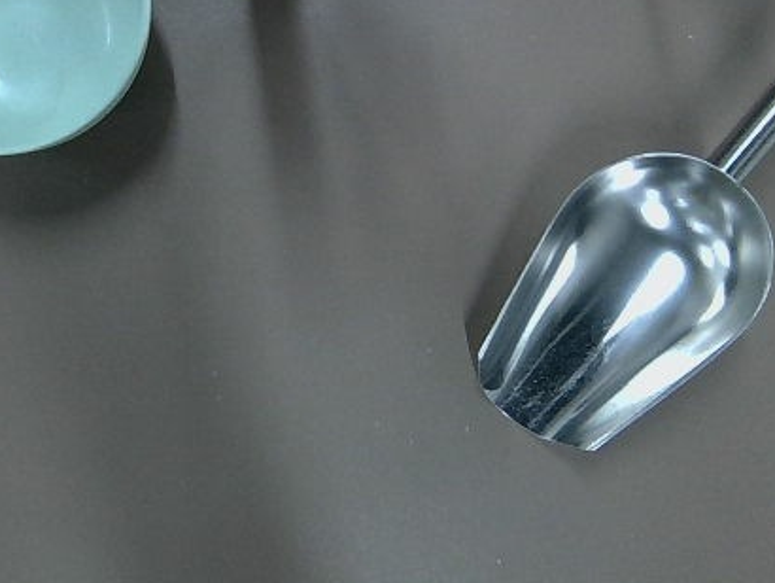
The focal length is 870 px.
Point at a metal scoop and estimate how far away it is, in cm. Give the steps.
Location: (647, 275)
Endpoints: (638, 155), (763, 300)
Size in the image = sqrt((763 - 638)**2 + (300 - 155)**2) = 191 px
Actual size ~ 8.4 cm
Depth = focal length * actual size / size in the image = 870 * 8.4 / 191 = 38.3 cm
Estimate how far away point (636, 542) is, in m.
0.42
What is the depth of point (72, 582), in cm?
42.3
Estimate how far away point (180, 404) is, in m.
0.43
